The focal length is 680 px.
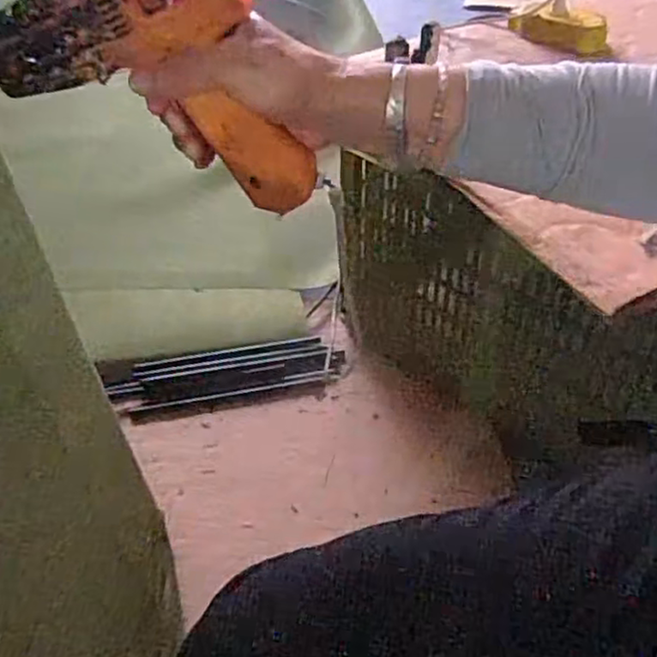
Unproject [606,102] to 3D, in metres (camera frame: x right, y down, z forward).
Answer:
(0.150, -0.122, 0.368)

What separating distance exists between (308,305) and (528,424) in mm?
412

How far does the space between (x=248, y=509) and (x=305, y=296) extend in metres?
0.357

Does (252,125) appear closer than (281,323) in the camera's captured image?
Yes

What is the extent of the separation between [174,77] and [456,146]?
16.1 centimetres

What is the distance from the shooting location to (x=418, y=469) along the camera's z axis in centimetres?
85.1

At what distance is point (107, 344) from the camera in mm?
1034

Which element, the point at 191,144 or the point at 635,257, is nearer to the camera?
the point at 191,144

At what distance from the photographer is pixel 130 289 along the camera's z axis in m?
1.048

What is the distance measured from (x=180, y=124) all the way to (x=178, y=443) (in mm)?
587

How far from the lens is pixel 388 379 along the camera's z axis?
901mm

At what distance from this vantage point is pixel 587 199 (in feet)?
1.310

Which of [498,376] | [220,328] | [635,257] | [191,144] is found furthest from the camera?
[220,328]

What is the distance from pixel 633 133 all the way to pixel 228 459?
0.657 metres

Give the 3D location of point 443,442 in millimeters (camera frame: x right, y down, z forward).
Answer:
(144, 142, 850)

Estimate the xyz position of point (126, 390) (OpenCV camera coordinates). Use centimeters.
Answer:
(-27.8, 8.6, 93.9)

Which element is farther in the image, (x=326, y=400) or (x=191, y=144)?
(x=326, y=400)

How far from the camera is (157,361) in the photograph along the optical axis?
96.4cm

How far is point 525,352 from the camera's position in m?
0.797

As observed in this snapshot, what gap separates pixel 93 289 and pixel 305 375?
36.0 cm

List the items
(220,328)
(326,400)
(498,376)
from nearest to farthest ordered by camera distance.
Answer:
(498,376), (326,400), (220,328)

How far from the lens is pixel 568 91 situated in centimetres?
37.2

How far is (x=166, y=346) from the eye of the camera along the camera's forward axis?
105.7 centimetres
